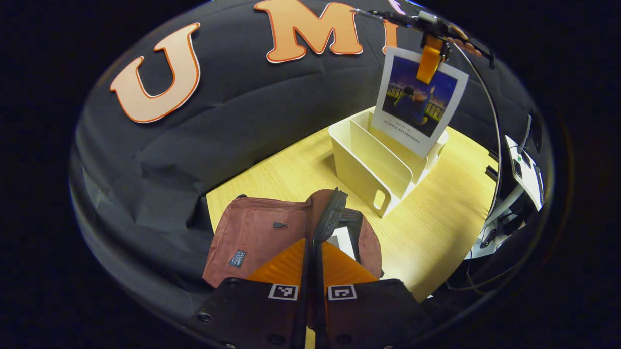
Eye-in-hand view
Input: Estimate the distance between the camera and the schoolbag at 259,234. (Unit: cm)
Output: 35.3
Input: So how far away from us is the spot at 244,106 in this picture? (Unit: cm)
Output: 40.5
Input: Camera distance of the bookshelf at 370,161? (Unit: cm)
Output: 45.8
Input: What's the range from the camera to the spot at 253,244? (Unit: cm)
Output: 33.4
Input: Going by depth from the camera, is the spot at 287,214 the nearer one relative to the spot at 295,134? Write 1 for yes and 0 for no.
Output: 1
